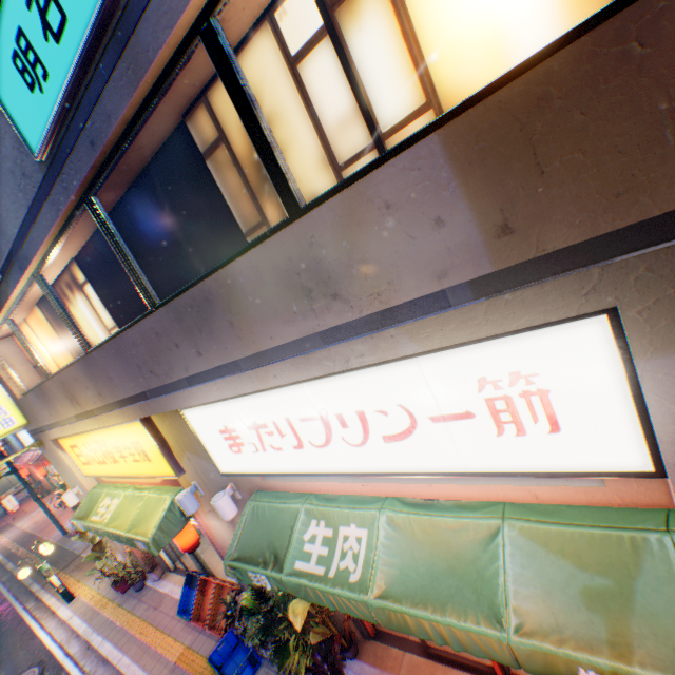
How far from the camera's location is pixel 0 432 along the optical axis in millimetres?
9344

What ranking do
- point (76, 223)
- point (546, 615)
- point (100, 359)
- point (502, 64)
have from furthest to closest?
point (100, 359) → point (76, 223) → point (546, 615) → point (502, 64)

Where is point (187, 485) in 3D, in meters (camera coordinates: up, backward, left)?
(-3.07, -6.98, 3.11)

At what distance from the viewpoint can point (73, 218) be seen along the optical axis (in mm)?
4500

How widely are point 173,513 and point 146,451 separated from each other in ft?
4.43

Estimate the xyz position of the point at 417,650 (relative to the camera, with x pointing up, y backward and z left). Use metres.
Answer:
(-5.23, -5.65, -1.33)

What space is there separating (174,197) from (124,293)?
2.38 meters

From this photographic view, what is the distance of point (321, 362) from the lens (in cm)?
329

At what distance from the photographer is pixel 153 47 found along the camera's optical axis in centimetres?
270

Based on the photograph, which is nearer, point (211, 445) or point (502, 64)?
point (502, 64)

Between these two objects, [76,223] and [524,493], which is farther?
[76,223]

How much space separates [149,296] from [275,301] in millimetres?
2231

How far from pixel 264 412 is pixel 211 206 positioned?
2590mm

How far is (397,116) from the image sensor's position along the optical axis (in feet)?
8.66

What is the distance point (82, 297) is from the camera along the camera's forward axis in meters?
6.39

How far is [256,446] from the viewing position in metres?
4.73

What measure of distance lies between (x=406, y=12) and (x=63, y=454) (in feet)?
41.0

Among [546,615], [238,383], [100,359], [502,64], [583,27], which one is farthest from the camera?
[100,359]

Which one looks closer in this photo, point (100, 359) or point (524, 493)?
point (524, 493)

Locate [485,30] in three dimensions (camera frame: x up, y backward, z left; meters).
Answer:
(2.00, -2.19, -0.96)

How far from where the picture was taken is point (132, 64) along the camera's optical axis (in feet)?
9.41

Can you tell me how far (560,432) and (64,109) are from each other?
5438 millimetres

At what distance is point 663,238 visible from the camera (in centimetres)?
175
